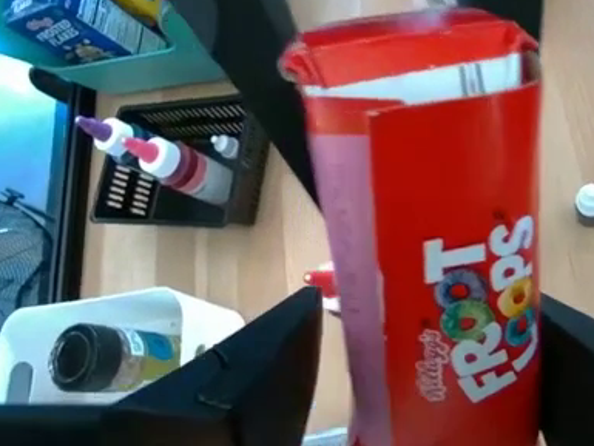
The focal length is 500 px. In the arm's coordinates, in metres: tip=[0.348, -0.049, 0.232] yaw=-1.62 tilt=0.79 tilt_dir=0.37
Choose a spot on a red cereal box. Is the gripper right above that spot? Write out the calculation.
Red cereal box: at (418, 81)
Spot straight below the gripper: (416, 309)
Offset right in the picture: about 0.017 m
Offset up in the picture: about 0.021 m
Picture right, in the arm's axes = (cos(yaw), sin(yaw)) = (cos(-1.62), sin(-1.62)) = (-0.049, -0.999)
Picture up, in the arm's axes = (-sin(yaw), cos(yaw)) = (0.999, -0.049)
Move = offset right * picture right + offset up * picture up = 0.017 * (-0.049, -0.999) + 0.021 * (0.999, -0.049) = (0.020, -0.018) m
New position = tip + move = (0.348, -0.049) + (0.020, -0.018) = (0.368, -0.067) m
Length of the move = sqrt(0.020^2 + (-0.018)^2) = 0.027 m
Lined up (within 0.02 m)? 0.027 >= 0.02, so no
